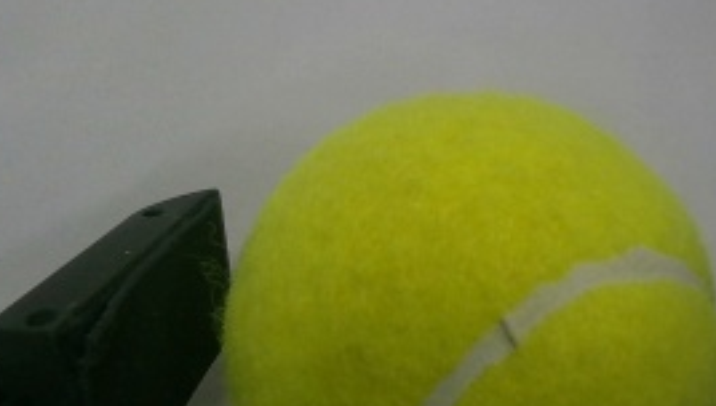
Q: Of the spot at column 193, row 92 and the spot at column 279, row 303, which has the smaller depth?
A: The spot at column 279, row 303
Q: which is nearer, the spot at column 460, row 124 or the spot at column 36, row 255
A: The spot at column 460, row 124
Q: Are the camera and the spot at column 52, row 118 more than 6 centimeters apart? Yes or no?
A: Yes
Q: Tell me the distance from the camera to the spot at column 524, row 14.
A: Approx. 14.5 centimeters
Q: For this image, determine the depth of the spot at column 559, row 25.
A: Approx. 14.6 centimeters
